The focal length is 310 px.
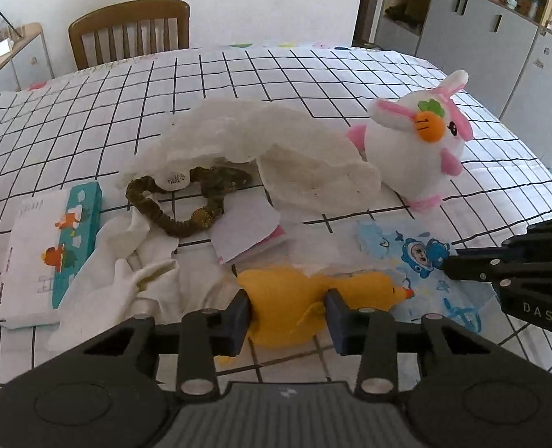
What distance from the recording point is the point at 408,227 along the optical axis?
23.4 cm

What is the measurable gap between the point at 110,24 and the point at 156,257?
1.007 metres

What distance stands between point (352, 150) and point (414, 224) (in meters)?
0.082

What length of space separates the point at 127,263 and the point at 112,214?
0.076 m

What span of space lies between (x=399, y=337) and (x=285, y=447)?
0.177 ft

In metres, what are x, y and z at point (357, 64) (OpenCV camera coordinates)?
(0.133, -0.266, 0.450)

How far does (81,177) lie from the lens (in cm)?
24.9

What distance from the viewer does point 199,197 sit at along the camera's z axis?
0.240m

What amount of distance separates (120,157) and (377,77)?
38.6cm

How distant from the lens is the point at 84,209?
19.9 cm

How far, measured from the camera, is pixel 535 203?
0.272 metres

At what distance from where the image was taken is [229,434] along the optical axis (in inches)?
1.83

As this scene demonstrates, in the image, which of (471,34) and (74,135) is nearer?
(74,135)

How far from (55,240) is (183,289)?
0.103m

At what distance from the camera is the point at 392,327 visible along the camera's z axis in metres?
0.084

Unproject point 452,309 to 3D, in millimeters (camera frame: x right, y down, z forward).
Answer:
(125, 61, 186)

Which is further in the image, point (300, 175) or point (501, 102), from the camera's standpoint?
point (501, 102)

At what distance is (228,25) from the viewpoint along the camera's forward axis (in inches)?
38.74

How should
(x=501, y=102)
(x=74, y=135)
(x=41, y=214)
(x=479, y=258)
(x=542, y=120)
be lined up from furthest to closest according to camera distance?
(x=501, y=102), (x=542, y=120), (x=74, y=135), (x=41, y=214), (x=479, y=258)

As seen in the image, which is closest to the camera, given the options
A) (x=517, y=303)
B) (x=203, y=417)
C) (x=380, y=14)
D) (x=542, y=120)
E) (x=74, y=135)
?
(x=203, y=417)

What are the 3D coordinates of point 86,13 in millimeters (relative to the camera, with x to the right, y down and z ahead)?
(-685, -745, 735)

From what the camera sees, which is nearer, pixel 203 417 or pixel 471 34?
pixel 203 417

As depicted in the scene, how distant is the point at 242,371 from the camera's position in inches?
6.28
